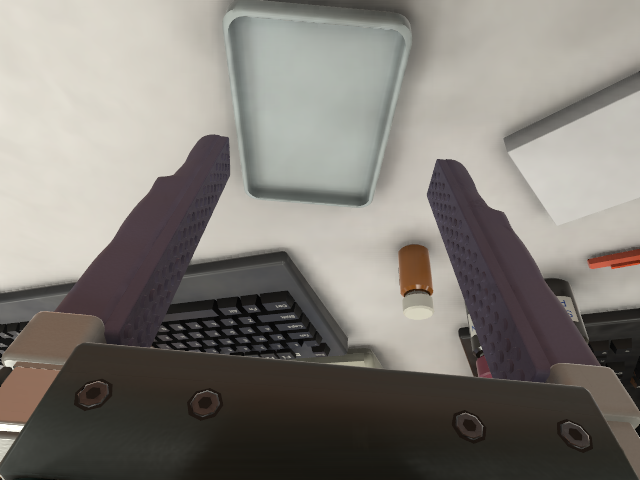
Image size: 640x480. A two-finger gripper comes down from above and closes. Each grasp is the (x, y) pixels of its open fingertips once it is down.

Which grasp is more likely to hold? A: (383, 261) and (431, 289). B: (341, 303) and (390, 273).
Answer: A

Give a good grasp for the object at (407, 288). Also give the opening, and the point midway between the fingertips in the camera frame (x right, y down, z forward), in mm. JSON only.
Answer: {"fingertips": [[382, 275], [447, 270]], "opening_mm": 44, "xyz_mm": [66, 23, 285]}

